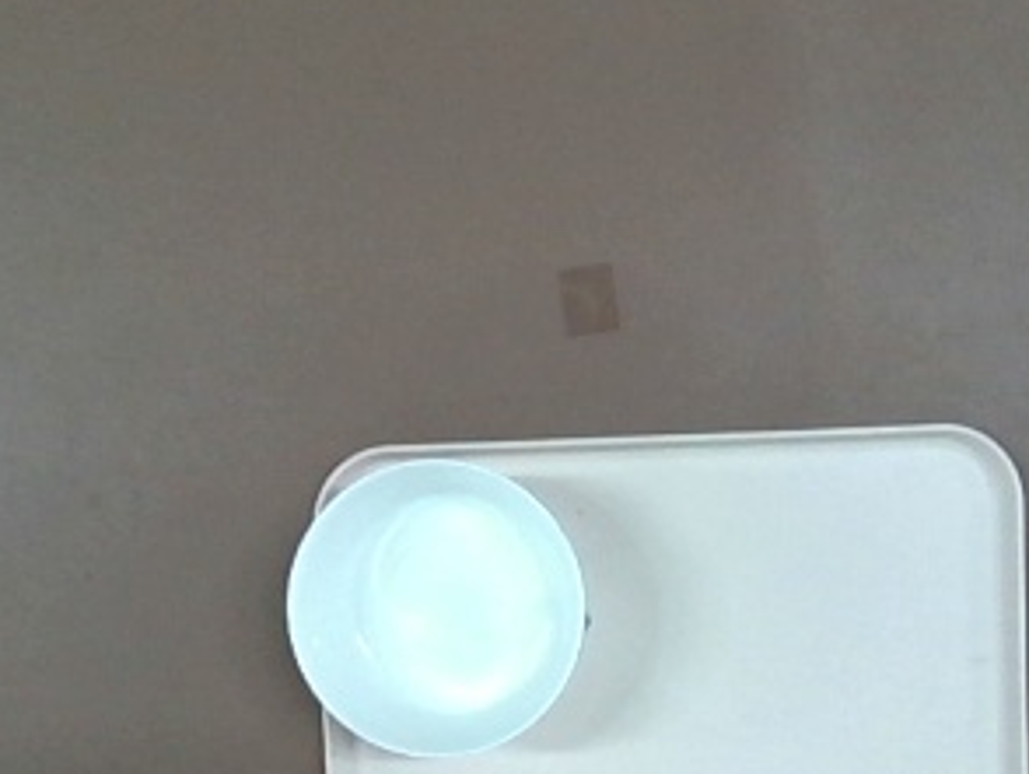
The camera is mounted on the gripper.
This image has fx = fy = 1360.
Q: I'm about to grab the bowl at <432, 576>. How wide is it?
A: About 11.8 cm, judging by the image.
